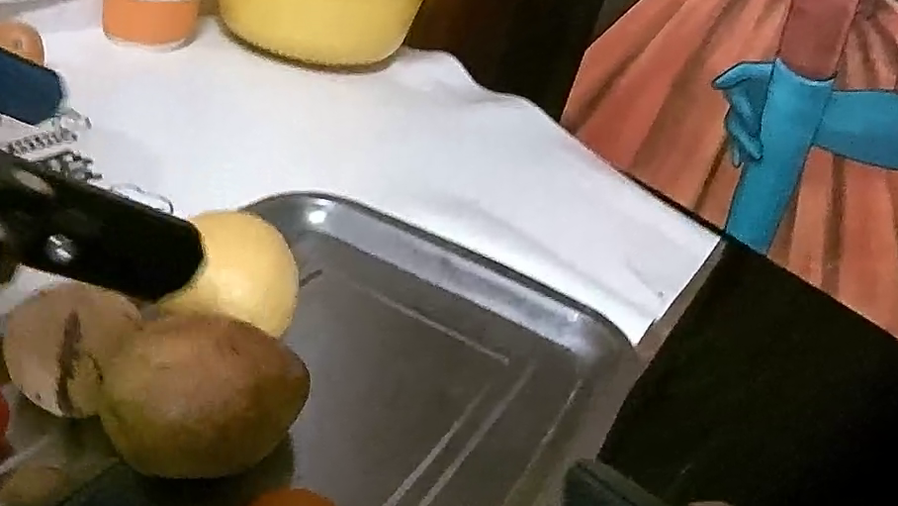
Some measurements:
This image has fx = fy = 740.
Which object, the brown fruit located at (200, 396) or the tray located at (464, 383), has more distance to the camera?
the tray

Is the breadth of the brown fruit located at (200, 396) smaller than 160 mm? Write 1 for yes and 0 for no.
1

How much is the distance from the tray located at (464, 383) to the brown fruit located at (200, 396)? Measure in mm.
about 134 mm

